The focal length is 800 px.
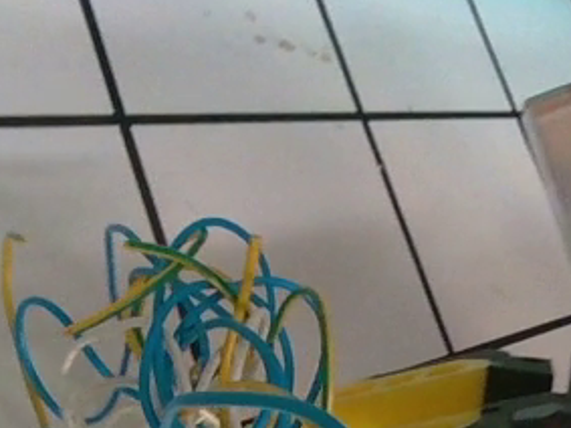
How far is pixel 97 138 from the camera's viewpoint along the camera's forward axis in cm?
24.8

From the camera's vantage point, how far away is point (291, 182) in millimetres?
281

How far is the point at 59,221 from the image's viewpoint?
0.230m

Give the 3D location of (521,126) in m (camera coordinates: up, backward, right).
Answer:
(0.042, -0.373, 0.112)

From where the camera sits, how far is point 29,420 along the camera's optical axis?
203 mm

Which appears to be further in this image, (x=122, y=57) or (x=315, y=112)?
(x=315, y=112)

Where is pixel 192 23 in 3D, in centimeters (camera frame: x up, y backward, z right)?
(6.5, -28.6, -3.1)

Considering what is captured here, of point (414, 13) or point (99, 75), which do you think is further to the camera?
point (414, 13)

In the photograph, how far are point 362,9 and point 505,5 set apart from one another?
0.348 feet

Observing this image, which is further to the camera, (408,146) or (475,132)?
(475,132)

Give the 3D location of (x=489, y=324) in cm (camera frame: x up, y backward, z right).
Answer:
(-4.3, -30.5, 8.0)

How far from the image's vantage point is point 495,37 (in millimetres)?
390

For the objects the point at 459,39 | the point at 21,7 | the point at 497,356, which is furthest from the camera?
the point at 459,39

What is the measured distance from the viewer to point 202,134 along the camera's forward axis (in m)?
0.269

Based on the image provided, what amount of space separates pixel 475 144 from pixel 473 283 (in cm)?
7.0

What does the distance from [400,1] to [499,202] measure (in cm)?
10.0

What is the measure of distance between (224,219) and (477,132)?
0.144 metres

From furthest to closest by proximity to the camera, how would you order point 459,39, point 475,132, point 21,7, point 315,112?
point 459,39 → point 475,132 → point 315,112 → point 21,7

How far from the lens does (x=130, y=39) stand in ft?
0.885

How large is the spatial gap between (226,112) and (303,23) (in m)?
0.062

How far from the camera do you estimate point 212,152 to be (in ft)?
0.879

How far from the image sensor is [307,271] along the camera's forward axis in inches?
10.57

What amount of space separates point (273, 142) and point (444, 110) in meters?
0.096
